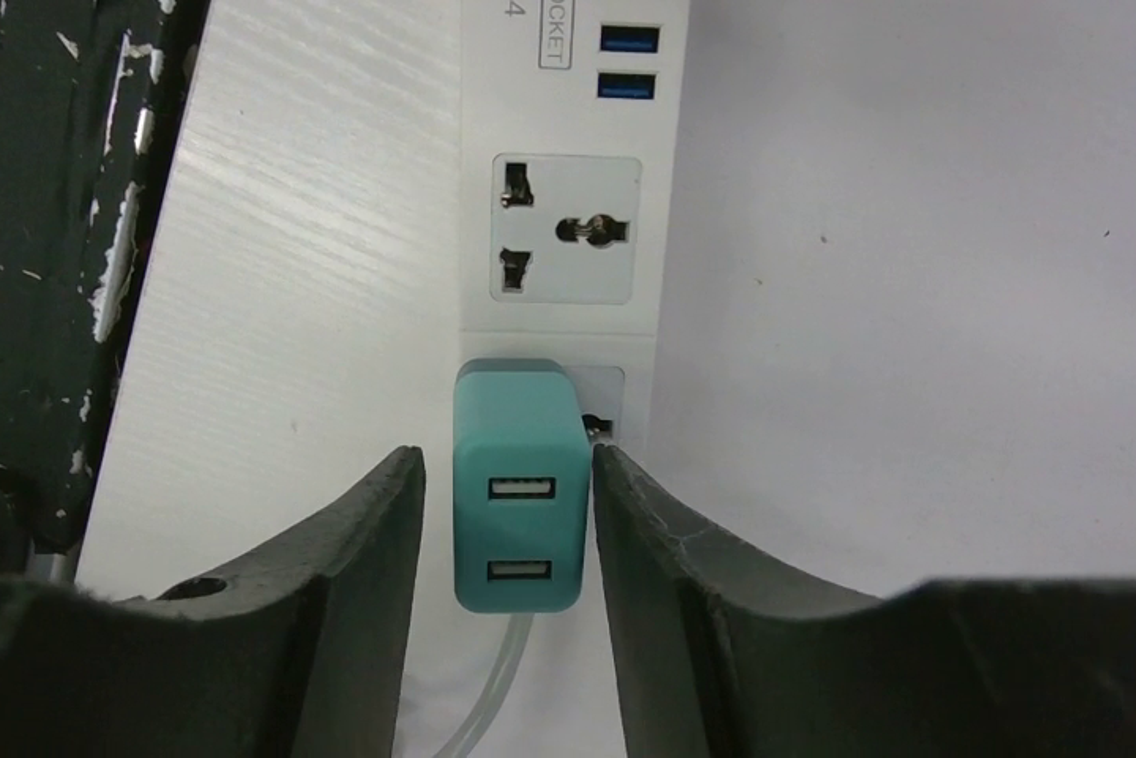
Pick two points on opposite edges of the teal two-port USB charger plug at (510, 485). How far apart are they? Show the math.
Actual size ≈ 2.5 cm
Endpoints: (453, 485), (589, 485)
Apparent size = 589 − 453 = 136 px
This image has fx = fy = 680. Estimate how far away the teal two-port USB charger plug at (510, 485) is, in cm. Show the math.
Distance from the camera = focal length × actual size ÷ apparent size = 680 × 2.5 ÷ 136 = 12.5 cm
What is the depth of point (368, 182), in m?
0.183
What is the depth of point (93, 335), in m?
0.195
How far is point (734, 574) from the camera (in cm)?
7.9
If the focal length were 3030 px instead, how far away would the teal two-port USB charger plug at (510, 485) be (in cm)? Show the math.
Distance from the camera = focal length × actual size ÷ apparent size = 3030 × 2.5 ÷ 136 = 55.7 cm
